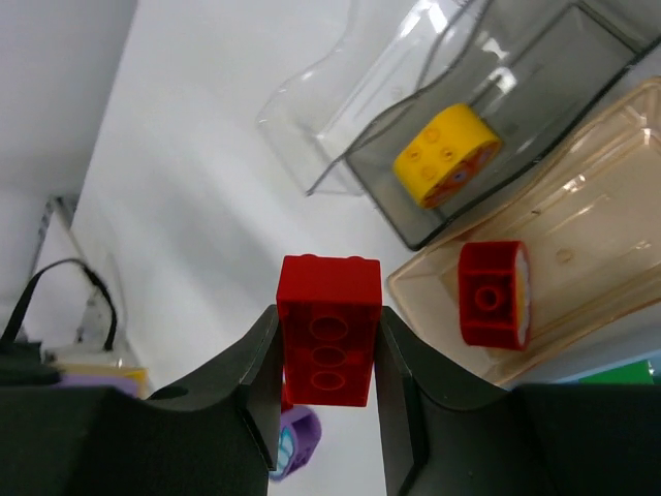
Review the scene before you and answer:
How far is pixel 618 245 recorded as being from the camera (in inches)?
8.89

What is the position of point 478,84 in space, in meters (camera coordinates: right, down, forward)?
(0.093, -0.112, 0.268)

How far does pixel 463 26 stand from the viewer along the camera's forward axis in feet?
0.90

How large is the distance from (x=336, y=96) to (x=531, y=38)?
0.15 m

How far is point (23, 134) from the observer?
629 millimetres

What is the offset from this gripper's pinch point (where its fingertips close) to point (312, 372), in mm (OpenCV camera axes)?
(-6, 22, -2)

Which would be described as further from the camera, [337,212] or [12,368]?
[337,212]

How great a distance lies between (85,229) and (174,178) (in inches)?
10.32

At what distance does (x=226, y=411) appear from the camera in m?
0.06

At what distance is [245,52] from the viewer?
40.5cm

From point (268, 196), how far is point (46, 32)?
457 millimetres

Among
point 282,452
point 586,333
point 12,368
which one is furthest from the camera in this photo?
point 282,452

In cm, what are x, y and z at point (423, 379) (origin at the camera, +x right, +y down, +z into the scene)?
(1.7, 2.5, 7.9)

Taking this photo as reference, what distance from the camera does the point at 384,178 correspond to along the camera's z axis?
0.26 m

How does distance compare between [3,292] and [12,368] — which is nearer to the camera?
[12,368]

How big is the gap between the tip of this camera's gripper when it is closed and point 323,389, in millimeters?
31

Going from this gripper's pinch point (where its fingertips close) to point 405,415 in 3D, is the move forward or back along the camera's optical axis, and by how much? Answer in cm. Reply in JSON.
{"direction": "back", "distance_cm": 6.8}

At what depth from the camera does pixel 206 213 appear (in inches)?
17.70

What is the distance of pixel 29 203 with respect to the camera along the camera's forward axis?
27.90 inches

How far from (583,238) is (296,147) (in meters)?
0.24

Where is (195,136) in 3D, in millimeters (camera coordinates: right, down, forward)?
(-161, -131, 458)

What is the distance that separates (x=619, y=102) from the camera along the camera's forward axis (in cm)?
17.1

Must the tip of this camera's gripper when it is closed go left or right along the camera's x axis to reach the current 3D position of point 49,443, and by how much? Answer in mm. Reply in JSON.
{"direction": "left", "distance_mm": 19}

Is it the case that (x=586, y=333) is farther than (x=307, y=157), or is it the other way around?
(x=307, y=157)

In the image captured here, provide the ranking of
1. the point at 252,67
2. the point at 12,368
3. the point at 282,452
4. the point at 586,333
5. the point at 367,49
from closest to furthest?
the point at 12,368 → the point at 586,333 → the point at 367,49 → the point at 282,452 → the point at 252,67

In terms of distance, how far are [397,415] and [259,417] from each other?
3.1cm

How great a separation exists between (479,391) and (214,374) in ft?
0.17
